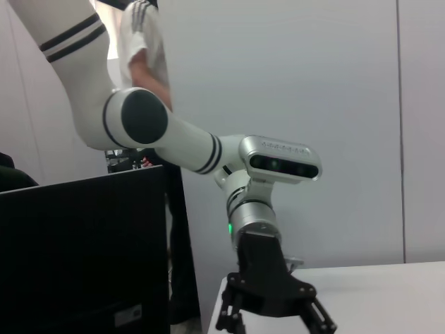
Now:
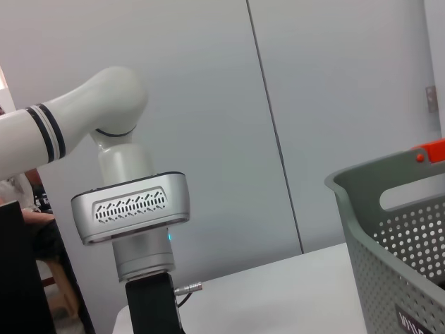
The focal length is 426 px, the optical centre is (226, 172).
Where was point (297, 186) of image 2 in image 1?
[412, 198]
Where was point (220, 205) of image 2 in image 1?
[332, 202]
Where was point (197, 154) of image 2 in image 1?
[319, 152]
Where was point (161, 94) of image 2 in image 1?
[297, 91]
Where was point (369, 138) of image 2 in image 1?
out of view
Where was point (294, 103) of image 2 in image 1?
[426, 117]
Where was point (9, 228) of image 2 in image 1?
[153, 188]
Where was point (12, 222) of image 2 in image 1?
[156, 184]
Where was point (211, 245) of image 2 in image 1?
[316, 238]
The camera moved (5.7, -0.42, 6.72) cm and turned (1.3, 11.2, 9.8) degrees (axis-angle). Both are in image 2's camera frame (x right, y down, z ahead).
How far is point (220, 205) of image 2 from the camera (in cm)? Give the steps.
In image 1: (332, 202)
Lens distortion: small
Corrected for the turn = (332, 202) rotated by (-1.3, -11.2, -9.8) degrees = (251, 200)
Shift in x = 251 - 220 = 31 px
Pixels from centre = 251 - 226 = 25 px
Depth = (focal length · move right - pixels from centre · move ahead) / shift = (426 · 5.7 - 25 · 6.72) / 31 = (2428.2 - 168) / 31 = 2260.2 / 31 = 72.9 cm
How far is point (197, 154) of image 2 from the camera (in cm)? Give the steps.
In image 1: (319, 152)
Lens distortion: small
Corrected for the turn = (319, 152) rotated by (-1.3, -11.2, -9.8) degrees = (231, 154)
Shift in x = 231 - 197 = 34 px
Pixels from centre = 231 - 226 = 5 px
Depth = (focal length · move right - pixels from centre · move ahead) / shift = (426 · 5.7 - 5 · 6.72) / 34 = (2428.2 - 33.6) / 34 = 2394.6 / 34 = 70.4 cm
